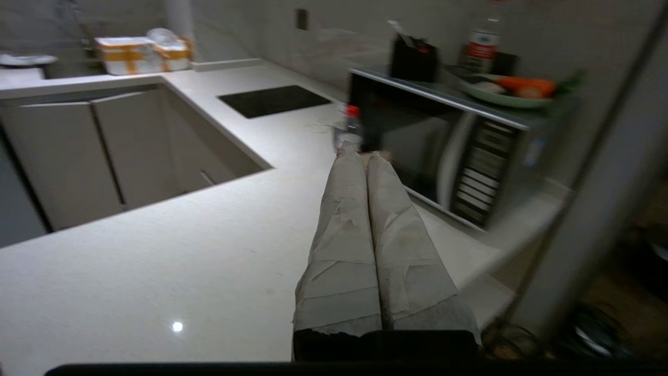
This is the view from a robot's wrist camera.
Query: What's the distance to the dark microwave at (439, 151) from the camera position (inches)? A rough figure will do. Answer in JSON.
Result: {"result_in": 33}
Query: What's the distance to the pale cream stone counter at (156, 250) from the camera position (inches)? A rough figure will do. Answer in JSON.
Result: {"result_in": 26}
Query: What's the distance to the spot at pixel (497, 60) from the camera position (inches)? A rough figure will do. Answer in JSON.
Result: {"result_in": 39}
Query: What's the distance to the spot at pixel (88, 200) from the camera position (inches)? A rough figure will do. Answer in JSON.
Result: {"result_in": 69}
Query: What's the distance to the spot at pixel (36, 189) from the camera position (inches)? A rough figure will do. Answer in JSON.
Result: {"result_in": 63}
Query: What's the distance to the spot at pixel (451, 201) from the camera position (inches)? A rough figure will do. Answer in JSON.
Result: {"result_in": 33}
